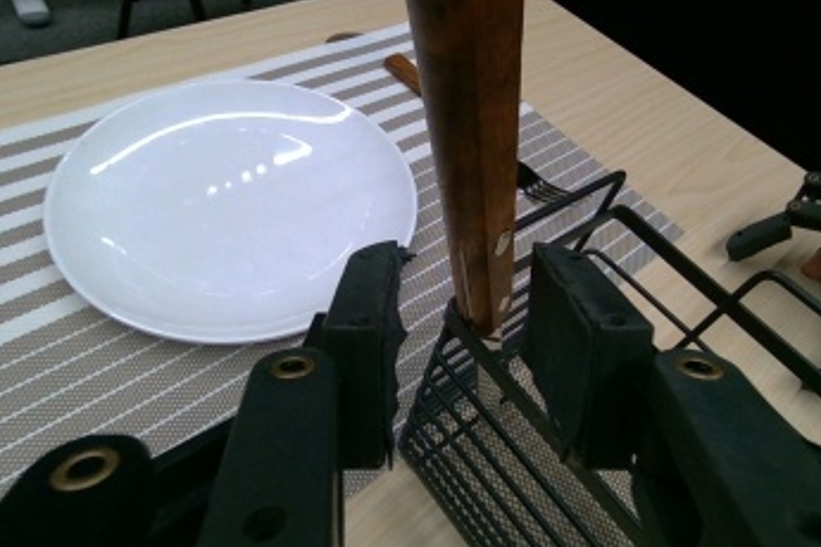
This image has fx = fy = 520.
**Question:** Suppose the image were accidentally flipped top-to-bottom. On which side of centre would the plate near 222,191 then be, left or right?
**Answer:** left

**Question:** Suppose the striped placemat near 44,374 gets flicked horizontally so it leaves the picture as soon as possible. Does it go right or left?
**Answer:** left

**Question:** Starting from the middle of the photo, should the arm slide left or right to avoid the plate near 222,191?
**Answer:** right

**Question:** To turn away from the striped placemat near 44,374, should the wrist camera pan right or left?
**Answer:** right

